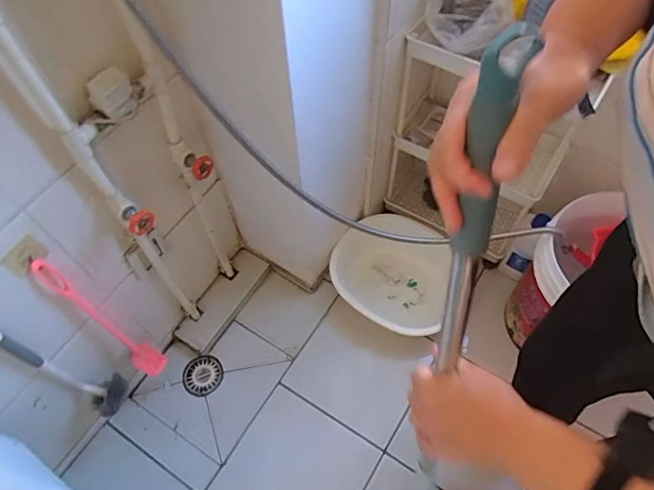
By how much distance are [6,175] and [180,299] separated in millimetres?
600

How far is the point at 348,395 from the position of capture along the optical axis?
116.9 centimetres

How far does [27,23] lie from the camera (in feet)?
1.849

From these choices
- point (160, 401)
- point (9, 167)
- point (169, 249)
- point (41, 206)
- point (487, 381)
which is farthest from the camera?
point (160, 401)

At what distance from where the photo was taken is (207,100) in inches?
29.56

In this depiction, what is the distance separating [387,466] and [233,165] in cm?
77.5

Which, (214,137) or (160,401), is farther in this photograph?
(160,401)

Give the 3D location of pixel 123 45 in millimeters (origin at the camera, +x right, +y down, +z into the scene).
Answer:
(-303, -297, 706)

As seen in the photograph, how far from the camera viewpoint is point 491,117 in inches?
12.06

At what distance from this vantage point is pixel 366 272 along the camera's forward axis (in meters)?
1.322

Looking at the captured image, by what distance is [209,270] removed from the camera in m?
1.261

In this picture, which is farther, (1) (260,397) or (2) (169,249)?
(1) (260,397)

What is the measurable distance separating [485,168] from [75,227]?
70.3 centimetres

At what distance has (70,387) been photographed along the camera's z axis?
3.167ft

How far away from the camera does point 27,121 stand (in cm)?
62.4

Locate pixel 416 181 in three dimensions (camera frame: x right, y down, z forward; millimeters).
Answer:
(276, -195, 1460)

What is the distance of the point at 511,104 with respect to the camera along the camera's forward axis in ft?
0.990

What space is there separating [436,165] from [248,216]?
896mm

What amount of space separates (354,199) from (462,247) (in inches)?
34.79

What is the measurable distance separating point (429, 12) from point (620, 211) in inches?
21.93

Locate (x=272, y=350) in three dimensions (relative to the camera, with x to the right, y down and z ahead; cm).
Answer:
(-14.5, 28.0, 123.4)

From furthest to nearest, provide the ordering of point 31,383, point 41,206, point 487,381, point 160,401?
point 160,401 → point 31,383 → point 41,206 → point 487,381

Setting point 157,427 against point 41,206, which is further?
point 157,427
